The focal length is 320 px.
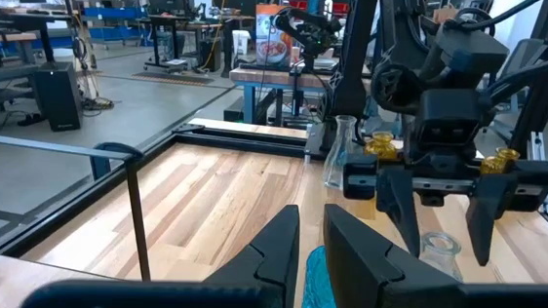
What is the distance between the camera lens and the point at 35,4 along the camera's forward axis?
378.4cm

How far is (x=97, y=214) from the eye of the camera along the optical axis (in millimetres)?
479

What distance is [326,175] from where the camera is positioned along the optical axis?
0.594m

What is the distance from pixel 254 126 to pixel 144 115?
3247mm

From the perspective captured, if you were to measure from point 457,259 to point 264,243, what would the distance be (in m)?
0.435

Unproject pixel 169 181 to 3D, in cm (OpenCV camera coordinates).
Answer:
(-19.0, 5.1, 57.9)

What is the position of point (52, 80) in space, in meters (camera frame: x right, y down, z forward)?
(-2.137, -0.708, 3.125)

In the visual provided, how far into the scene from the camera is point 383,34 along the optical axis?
1.414ft

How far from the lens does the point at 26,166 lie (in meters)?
2.495

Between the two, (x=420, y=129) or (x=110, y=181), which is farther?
(x=110, y=181)

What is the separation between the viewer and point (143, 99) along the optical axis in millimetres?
4321

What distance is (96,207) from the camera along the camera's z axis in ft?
1.634

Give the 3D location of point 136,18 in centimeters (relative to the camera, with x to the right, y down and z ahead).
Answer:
(-224.2, -221.2, 527.0)

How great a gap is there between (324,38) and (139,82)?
4.262 m

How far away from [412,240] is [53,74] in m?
3.721

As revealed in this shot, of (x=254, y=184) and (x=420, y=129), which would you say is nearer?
(x=420, y=129)

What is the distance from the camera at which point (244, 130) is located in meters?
0.821

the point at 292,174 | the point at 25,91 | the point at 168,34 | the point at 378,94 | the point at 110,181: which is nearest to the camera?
the point at 378,94

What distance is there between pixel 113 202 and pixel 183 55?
584.7 cm

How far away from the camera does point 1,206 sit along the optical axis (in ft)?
6.519

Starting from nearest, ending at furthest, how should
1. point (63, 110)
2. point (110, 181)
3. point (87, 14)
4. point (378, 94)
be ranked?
point (378, 94)
point (110, 181)
point (63, 110)
point (87, 14)

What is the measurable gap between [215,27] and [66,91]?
9.989 feet
